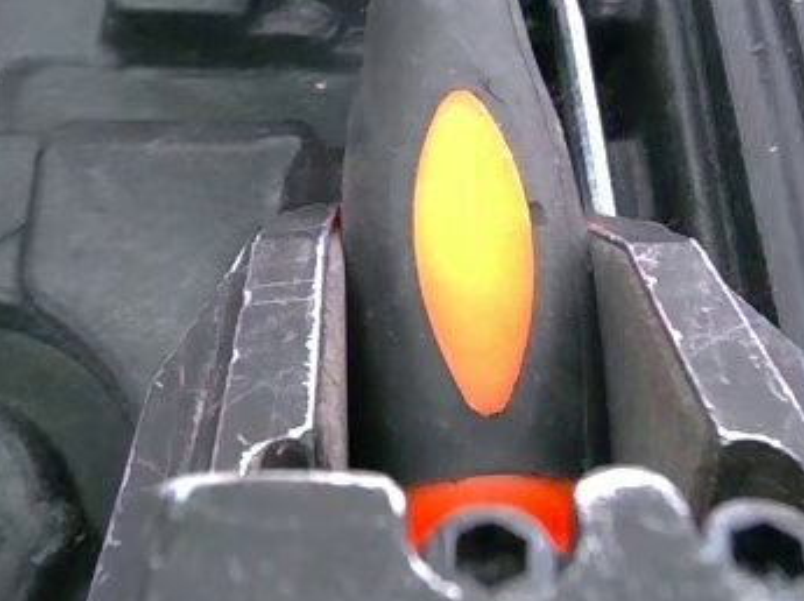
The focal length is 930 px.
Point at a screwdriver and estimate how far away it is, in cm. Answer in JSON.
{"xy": [471, 243], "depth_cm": 8.2}
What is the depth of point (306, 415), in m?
0.063
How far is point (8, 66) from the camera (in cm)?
13.7
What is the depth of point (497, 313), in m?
0.080
